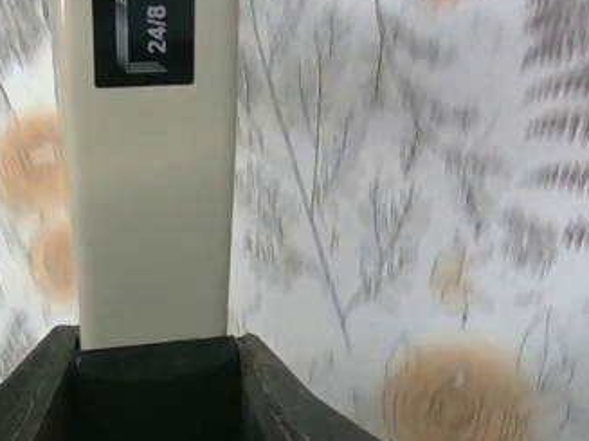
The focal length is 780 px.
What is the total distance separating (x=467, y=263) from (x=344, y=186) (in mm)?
48

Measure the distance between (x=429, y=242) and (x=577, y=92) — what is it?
74mm

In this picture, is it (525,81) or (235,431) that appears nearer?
(235,431)

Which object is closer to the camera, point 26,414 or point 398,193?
point 26,414

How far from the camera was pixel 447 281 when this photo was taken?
0.887ft

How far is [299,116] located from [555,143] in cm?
8.7

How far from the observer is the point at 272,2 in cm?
30.5

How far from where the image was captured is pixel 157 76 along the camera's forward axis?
10.9 cm

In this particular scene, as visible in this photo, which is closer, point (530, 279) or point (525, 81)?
point (530, 279)

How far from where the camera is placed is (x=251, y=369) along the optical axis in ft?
0.399

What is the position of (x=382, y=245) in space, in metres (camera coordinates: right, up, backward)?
(0.029, -0.009, -0.275)

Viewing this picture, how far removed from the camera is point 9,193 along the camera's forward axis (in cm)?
28.4

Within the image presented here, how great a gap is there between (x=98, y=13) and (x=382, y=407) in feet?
0.610

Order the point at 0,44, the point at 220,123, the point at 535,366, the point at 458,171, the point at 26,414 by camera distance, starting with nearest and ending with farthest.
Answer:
the point at 26,414, the point at 220,123, the point at 535,366, the point at 458,171, the point at 0,44

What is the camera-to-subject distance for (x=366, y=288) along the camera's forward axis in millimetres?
270

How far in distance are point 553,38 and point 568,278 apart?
0.285ft

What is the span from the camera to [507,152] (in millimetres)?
284

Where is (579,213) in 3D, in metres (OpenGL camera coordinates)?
(0.092, 0.002, -0.276)

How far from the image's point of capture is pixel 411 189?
28.0cm

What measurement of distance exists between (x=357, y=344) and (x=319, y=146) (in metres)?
0.072

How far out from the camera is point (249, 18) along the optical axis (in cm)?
30.3

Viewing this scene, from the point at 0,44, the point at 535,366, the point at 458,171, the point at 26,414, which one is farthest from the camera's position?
the point at 0,44

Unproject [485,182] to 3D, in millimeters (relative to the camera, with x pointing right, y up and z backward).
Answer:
(63, 12, -280)
